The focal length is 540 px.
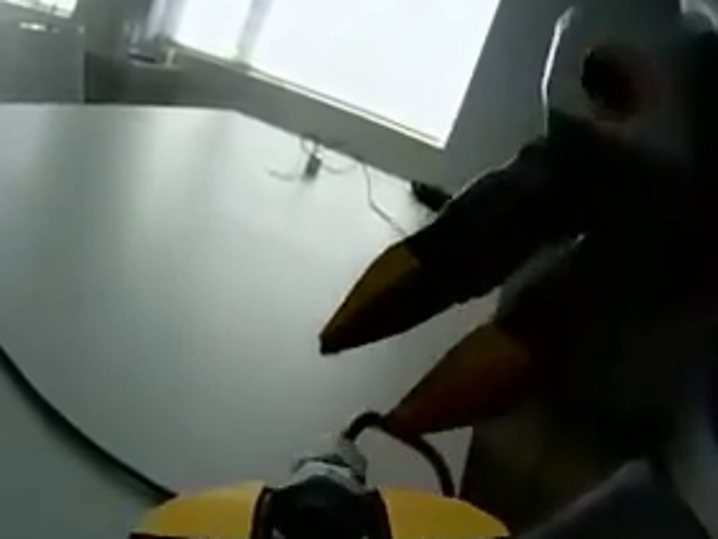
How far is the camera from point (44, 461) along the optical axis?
0.317m

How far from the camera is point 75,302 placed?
508mm

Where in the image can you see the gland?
(315, 489)

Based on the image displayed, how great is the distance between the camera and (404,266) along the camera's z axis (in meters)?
0.193

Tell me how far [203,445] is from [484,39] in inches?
86.17

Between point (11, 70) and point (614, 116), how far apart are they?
1.909 m

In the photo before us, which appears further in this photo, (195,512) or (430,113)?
(430,113)

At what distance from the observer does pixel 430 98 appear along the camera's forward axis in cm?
238.8

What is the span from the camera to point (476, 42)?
2.261 m

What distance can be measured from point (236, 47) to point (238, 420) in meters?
2.596

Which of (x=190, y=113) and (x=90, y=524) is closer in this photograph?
(x=90, y=524)

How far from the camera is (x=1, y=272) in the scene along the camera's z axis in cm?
49.2

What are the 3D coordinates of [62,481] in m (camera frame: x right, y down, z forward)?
(-0.199, 0.148, 0.309)

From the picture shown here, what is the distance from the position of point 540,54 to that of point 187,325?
2055 millimetres

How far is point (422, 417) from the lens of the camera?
163mm

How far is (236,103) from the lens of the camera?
8.547 ft

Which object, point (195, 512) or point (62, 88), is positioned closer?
point (195, 512)

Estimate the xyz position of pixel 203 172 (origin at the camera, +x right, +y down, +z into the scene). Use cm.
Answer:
(-33.9, -21.2, 113.3)
